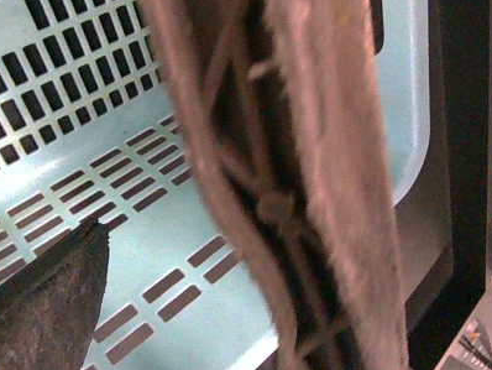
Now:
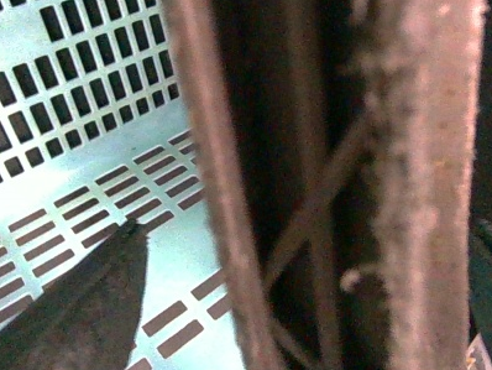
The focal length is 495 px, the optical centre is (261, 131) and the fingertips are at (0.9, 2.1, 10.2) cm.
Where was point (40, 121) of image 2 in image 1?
[32, 109]
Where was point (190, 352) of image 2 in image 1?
[189, 314]
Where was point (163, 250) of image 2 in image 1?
[159, 224]
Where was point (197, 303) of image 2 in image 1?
[193, 270]
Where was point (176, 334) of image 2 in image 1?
[174, 299]
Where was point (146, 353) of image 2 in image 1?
[147, 318]
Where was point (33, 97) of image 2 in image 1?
[24, 84]
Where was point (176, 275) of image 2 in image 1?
[172, 245]
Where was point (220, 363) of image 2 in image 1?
[218, 322]
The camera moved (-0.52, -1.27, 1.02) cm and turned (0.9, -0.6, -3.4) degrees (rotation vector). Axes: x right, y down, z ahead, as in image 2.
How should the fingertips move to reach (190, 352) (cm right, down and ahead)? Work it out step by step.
Same point in image 1: (189, 314)
Lens distortion: small
Corrected for the turn = (189, 314) rotated by (-0.9, 0.6, 3.4) degrees = (183, 318)
Parallax in y = 318 − 352 = -34 px
Pixels from centre = 318 − 131 = 187 px
Depth = (focal length × move down − pixels from centre × move ahead) / parallax = (495 × (-1.27) − 187 × 1.02) / (-34) = (-628.65 − 190.74) / (-34) = -819.39 / (-34) = 24.1 cm
Right of the camera = (x − centre x) × depth / focal length = (190 − 261) × 24.1 / 495 = -3.5 cm
Down from the camera = (y − centre y) × depth / focal length = (352 − 131) × 24.1 / 495 = 10.8 cm
Offset = (right, down, depth) − fingertips = (-3.5, 10.8, 24.1) − (0.9, 2.1, 10.2) = (-4.4, 8.7, 13.9) cm
If I closed now, would that point be between the fingertips? no
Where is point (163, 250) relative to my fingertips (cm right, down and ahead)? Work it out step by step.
Same point in image 1: (159, 224)
Lens distortion: small
Corrected for the turn = (159, 224) rotated by (-0.9, 0.6, 3.4) degrees = (159, 226)
Parallax in y = 226 − 250 = -24 px
Pixels from centre = 226 − 131 = 95 px
Depth = (focal length × move down − pixels from centre × move ahead) / parallax = (495 × (-1.27) − 95 × 1.02) / (-24) = (-628.65 − 96.9) / (-24) = -725.55 / (-24) = 30.2 cm
Right of the camera = (x − centre x) × depth / focal length = (163 − 261) × 30.2 / 495 = -6.0 cm
Down from the camera = (y − centre y) × depth / focal length = (250 − 131) × 30.2 / 495 = 7.3 cm
Offset = (right, down, depth) − fingertips = (-6.0, 7.3, 30.2) − (0.9, 2.1, 10.2) = (-6.9, 5.2, 20.0) cm
If I closed now, would that point be between the fingertips? no
